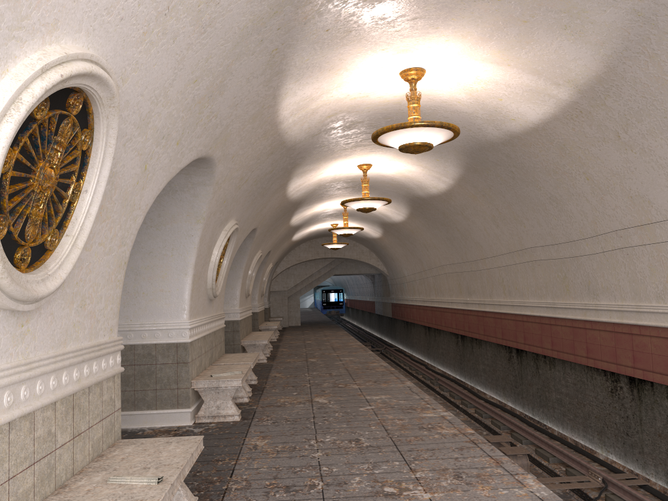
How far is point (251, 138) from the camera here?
6.40 metres

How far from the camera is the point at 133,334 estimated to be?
6.89 metres

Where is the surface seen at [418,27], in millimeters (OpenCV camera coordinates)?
(805, -2129, 5513)

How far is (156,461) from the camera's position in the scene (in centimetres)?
355

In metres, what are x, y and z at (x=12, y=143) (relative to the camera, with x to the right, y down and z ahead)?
(-1.67, -0.56, 3.02)

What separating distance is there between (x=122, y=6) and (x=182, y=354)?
4.90 meters

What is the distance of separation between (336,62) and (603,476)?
5.77 metres

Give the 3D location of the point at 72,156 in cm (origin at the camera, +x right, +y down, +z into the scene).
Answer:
(-131, -47, 290)

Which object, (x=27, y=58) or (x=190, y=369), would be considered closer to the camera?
(x=27, y=58)

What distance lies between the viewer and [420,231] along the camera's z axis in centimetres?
1625

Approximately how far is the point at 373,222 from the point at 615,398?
38.8 ft

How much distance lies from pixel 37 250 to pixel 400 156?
8.32 m

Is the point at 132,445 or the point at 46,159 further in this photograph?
the point at 132,445

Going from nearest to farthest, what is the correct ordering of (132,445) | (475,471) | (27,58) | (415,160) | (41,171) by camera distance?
1. (27,58)
2. (41,171)
3. (132,445)
4. (475,471)
5. (415,160)

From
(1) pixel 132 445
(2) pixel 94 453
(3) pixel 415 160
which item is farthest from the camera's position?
(3) pixel 415 160

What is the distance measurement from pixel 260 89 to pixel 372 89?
2.16 metres

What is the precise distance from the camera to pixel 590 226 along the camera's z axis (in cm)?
794

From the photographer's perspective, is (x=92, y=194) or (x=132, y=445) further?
(x=132, y=445)

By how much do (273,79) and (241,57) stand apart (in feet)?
3.17

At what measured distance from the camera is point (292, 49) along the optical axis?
4.98 meters

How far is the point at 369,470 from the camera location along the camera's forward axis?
4866 mm

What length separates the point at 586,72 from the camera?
18.9 feet

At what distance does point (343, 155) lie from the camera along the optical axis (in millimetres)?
10360
